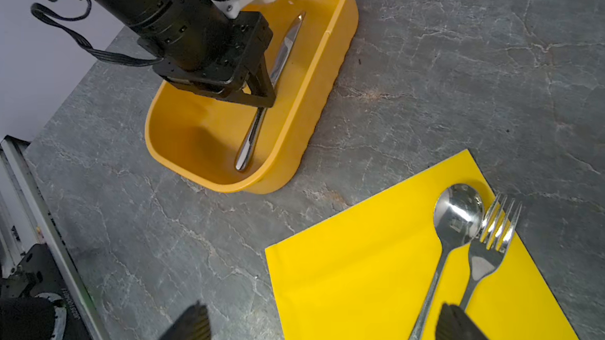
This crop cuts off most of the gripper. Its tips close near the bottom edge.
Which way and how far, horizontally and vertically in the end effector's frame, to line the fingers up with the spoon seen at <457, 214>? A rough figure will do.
right by 10 cm; down by 8 cm
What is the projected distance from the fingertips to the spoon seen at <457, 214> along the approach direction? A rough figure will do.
approximately 14 cm
